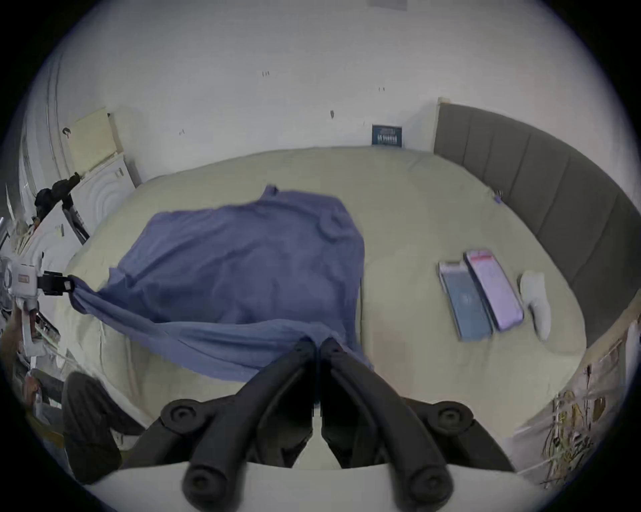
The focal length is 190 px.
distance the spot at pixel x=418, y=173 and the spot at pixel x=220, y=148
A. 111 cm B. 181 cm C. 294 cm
A
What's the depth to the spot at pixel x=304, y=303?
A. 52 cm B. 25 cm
B
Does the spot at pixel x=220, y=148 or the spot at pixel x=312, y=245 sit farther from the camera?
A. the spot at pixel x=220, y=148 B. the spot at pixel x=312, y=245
A
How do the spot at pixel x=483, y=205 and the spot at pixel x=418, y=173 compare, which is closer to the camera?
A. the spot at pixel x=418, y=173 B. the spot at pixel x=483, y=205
B
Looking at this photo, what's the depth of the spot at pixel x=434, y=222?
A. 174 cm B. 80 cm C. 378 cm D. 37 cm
D
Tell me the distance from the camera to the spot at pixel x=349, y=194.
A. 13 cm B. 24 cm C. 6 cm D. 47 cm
D
